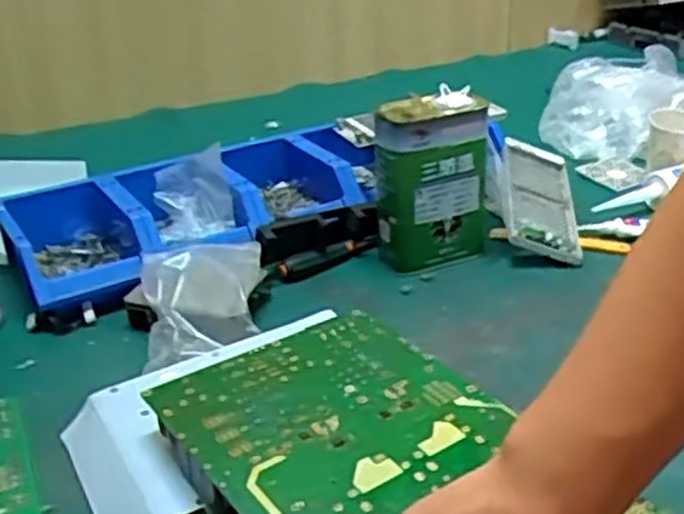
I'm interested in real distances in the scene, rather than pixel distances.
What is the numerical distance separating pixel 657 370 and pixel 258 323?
52.1 centimetres

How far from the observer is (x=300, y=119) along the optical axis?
4.639ft

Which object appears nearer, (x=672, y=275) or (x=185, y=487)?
(x=672, y=275)

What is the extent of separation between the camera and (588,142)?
120.2 cm

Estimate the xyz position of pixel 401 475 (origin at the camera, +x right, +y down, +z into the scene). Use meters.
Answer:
(0.037, 0.138, 0.524)

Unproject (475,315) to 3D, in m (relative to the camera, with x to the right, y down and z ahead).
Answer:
(0.132, 0.058, 0.821)

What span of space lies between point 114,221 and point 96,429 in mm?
381

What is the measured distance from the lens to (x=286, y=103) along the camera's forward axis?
1395 mm

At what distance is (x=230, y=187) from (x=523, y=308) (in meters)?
0.34

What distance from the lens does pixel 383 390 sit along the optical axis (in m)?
0.60

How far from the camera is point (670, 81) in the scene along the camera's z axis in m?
1.28

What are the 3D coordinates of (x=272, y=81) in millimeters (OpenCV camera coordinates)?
(-168, -428, 2051)

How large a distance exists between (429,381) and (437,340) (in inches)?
6.68

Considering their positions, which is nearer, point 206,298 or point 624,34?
point 206,298

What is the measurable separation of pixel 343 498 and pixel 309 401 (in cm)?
10.0

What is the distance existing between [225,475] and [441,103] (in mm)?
485

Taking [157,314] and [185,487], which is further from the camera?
[157,314]

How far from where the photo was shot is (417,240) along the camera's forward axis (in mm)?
893

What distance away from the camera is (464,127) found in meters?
0.85

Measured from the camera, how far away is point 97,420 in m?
0.66

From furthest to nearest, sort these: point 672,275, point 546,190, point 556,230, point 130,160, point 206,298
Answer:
1. point 130,160
2. point 546,190
3. point 556,230
4. point 206,298
5. point 672,275

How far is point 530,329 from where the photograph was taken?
0.79 meters

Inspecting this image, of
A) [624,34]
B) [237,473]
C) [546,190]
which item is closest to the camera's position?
[237,473]
